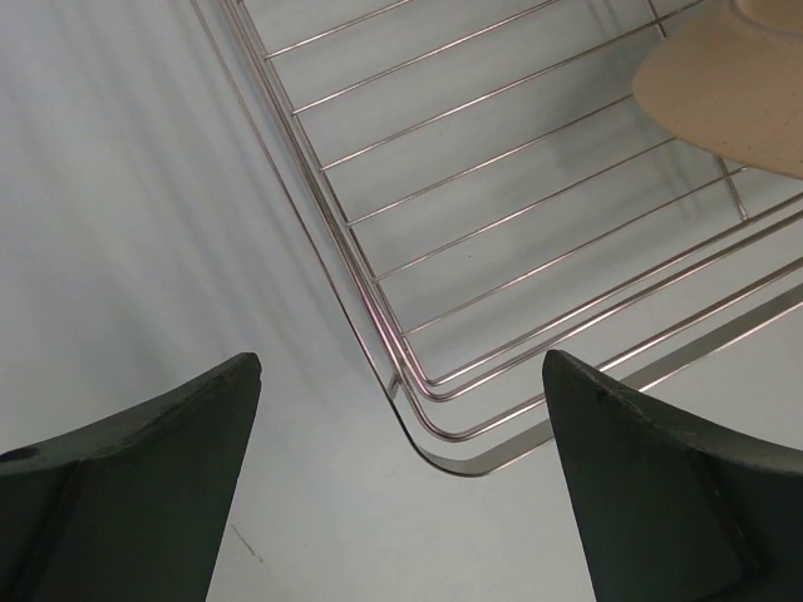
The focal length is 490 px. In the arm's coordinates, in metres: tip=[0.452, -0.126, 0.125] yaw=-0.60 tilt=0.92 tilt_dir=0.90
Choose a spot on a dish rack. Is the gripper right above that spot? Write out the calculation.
Dish rack: at (506, 216)
Spot straight below the gripper: (381, 340)
Gap right in the image: about 0.066 m
Gap up in the image: about 0.065 m
Image right, in the arm's axes = (cos(yaw), sin(yaw)) = (cos(-0.60), sin(-0.60)) = (0.825, -0.565)
Image up, in the arm's axes = (-sin(yaw), cos(yaw)) = (0.565, 0.825)
Move = gap right * image right + gap up * image up = 0.066 * (0.825, -0.565) + 0.065 * (0.565, 0.825) = (0.091, 0.016) m
Target = tip + move = (0.452, -0.126) + (0.091, 0.016) = (0.543, -0.110) m
Length of the move = sqrt(0.091^2 + 0.016^2) = 0.092 m
Lined up (within 0.02 m)? 0.092 >= 0.02, so no
